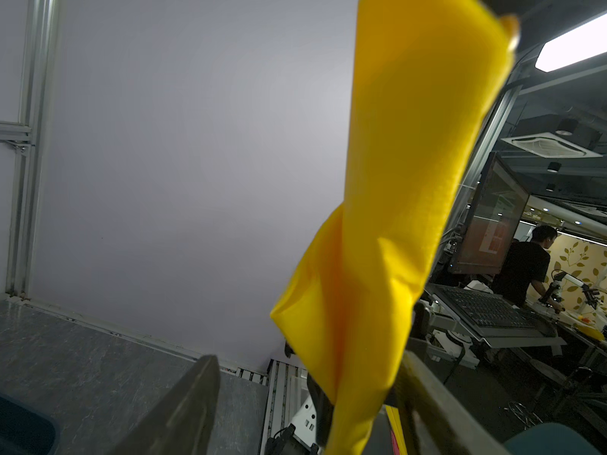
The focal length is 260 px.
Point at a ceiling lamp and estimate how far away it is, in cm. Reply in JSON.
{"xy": [567, 52], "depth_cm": 44.6}
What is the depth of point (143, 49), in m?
0.581
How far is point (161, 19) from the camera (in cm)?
56.8
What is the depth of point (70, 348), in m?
0.588
